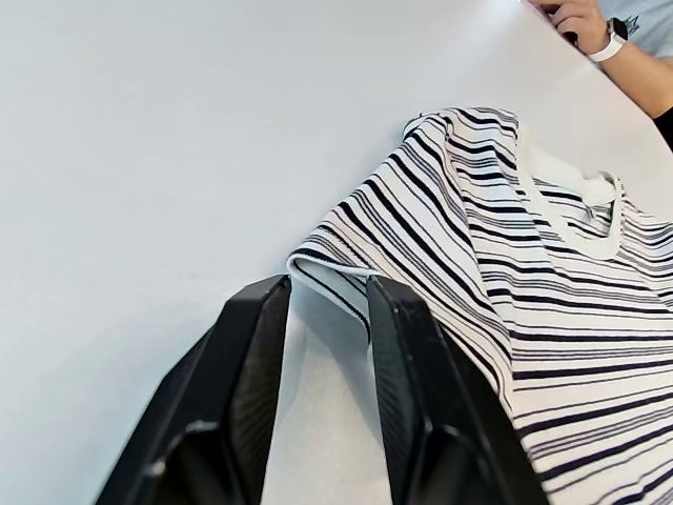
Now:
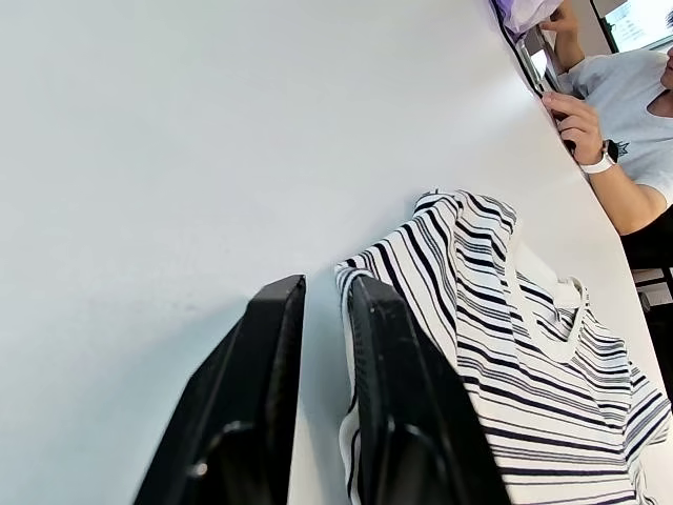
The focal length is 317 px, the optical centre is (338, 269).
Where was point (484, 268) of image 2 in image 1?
[493, 181]
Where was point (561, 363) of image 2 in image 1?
[604, 260]
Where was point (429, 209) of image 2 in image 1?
[414, 133]
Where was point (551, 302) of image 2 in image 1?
[580, 200]
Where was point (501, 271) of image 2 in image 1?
[514, 181]
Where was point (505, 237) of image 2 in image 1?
[510, 144]
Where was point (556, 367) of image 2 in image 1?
[600, 265]
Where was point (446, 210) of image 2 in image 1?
[433, 129]
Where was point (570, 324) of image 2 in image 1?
[608, 219]
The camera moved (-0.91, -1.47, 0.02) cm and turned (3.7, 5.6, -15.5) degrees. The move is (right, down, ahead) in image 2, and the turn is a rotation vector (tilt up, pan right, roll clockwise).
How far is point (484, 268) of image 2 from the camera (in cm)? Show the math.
Match in image 1: (493, 181)
Lens distortion: small
Corrected for the turn = (493, 181) rotated by (-3.7, -5.6, 15.5) degrees = (469, 244)
Disparity in y = 244 - 268 = -24 px
Pixels from centre = 244 - 269 = -25 px
Depth = (focal length · move down - pixels from centre · move ahead) / disparity = (317 · (-1.47) - (-25) · 0.02) / (-24) = (-465.99 - (-0.5)) / (-24) = -465.49 / (-24) = 19.4 cm
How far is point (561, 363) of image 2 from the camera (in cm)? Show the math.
Match in image 1: (604, 260)
Lens distortion: small
Corrected for the turn = (604, 260) rotated by (-3.7, -5.6, 15.5) degrees = (548, 343)
Disparity in y = 343 - 363 = -20 px
Pixels from centre = 343 - 269 = 74 px
Depth = (focal length · move down - pixels from centre · move ahead) / disparity = (317 · (-1.47) - 74 · 0.02) / (-20) = (-465.99 - 1.48) / (-20) = -467.47 / (-20) = 23.4 cm
